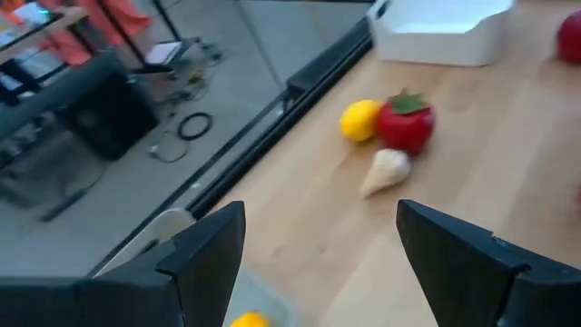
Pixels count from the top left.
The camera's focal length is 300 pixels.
As the wrist camera sees it, which direction, left or right, brings the gripper toward contact with the yellow lemon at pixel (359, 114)?

right

If the robot collected items in top-down order as shown in the photo, which of the garlic bulb or the red tomato at pixel (406, 118) would be collected later?

the garlic bulb

